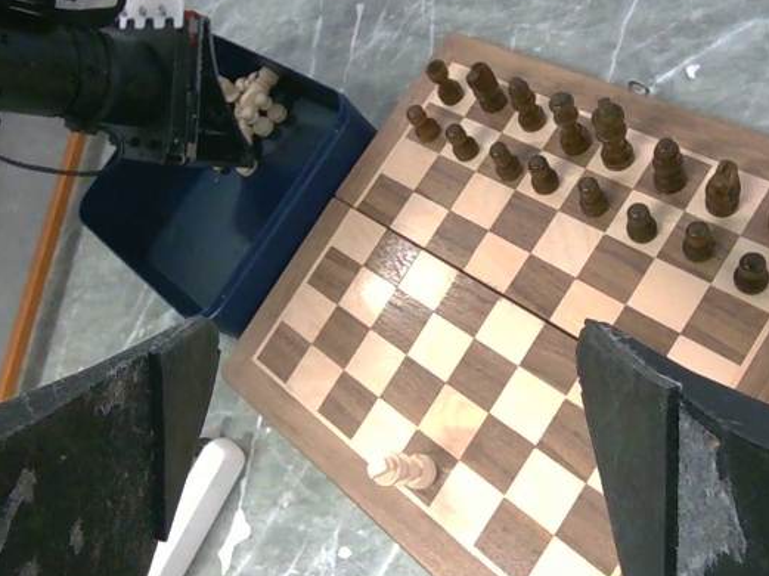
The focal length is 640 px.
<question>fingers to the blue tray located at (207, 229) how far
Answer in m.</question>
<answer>approximately 0.403 m</answer>
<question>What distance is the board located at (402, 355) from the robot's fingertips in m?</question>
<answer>approximately 0.233 m</answer>
